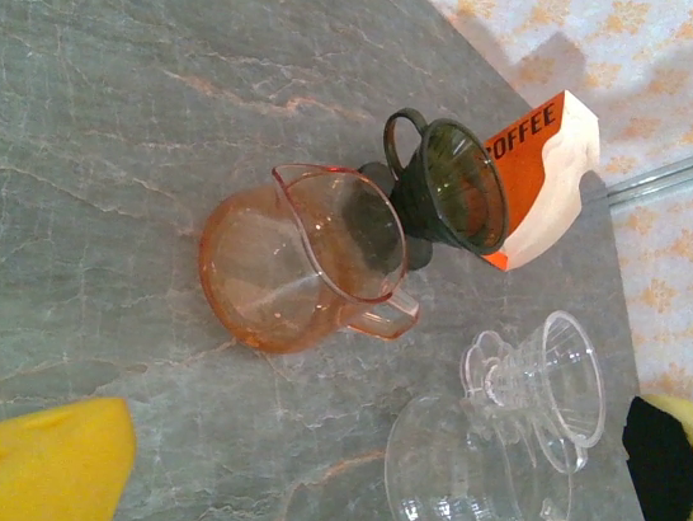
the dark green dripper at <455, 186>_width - 10.2 centimeters
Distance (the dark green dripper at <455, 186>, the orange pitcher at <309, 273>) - 19.3 centimeters
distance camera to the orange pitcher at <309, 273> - 25.8 centimeters
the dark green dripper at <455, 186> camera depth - 41.0 centimeters
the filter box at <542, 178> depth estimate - 45.9 centimeters
